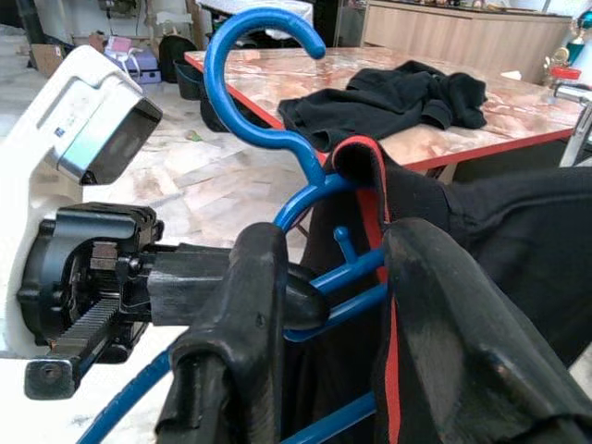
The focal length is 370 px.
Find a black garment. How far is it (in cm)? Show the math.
Pixel: (381, 104)
Opposite edges: (283, 119), (485, 88)
Size in pixels = √((485 - 283)² + (119 - 88)²) = 204 px
Physical size ≈ 39.0 cm
Depth = focal length × physical size / size in pixels = 370 × 39.0 / 204 = 70.7 cm
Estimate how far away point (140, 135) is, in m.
0.157
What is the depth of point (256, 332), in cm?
6.2
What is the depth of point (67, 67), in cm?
13.2
